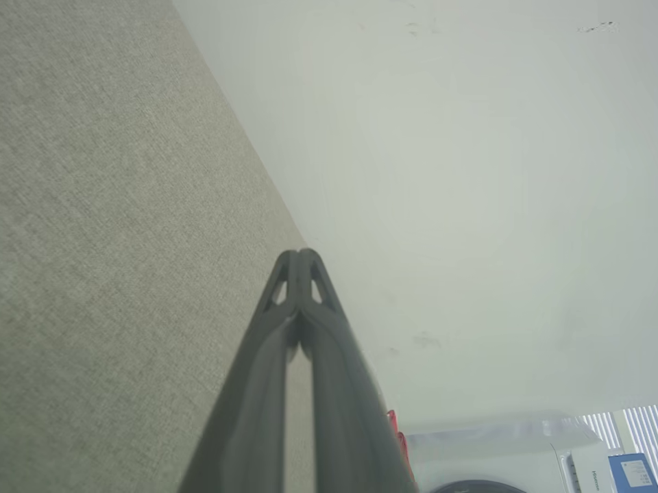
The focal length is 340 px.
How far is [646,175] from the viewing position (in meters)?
0.61

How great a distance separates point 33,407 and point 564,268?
0.89 meters

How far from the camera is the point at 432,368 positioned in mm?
990

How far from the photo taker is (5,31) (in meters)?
0.14

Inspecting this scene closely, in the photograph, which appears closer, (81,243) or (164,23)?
(81,243)

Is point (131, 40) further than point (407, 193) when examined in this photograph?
No

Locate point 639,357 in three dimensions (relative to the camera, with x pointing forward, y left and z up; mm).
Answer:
(866, -800, -287)

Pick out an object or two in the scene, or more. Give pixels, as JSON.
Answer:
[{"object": "white appliance", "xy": [524, 459]}]

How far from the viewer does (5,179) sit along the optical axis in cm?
13.4

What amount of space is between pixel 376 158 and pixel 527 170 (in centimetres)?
27.8

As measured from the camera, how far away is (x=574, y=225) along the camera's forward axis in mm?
686

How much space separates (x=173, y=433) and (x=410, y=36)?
0.57 m

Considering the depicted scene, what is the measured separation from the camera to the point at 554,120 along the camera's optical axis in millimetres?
566

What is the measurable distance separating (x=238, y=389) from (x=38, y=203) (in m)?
0.15

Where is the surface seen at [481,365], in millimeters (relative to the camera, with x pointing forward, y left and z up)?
(968, -432, -338)

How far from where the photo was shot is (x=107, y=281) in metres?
0.17

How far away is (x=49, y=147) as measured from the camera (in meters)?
0.15
